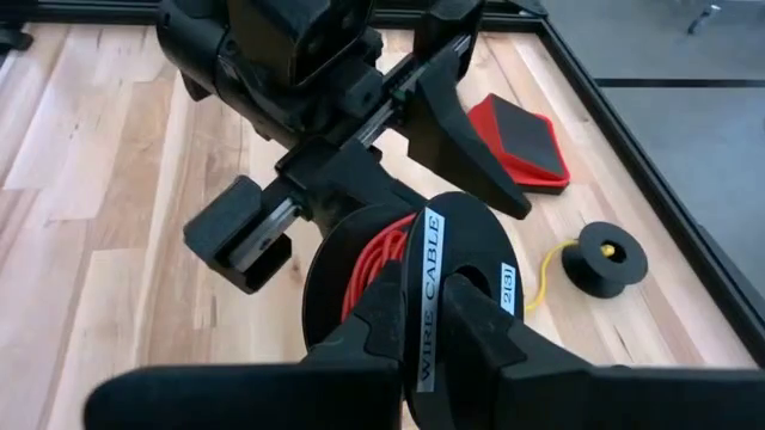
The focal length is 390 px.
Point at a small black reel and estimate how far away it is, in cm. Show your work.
Position in the image: (604, 262)
Endpoints: (579, 287), (630, 236)
Size in the image = √((630 - 579)² + (287 - 236)²) = 72 px
True size ≈ 7.1 cm
Distance = focal length · true size / size in the image = 390 · 7.1 / 72 = 38.5 cm
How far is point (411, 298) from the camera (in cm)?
9.1
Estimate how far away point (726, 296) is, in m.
0.38
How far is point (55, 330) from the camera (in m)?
0.29
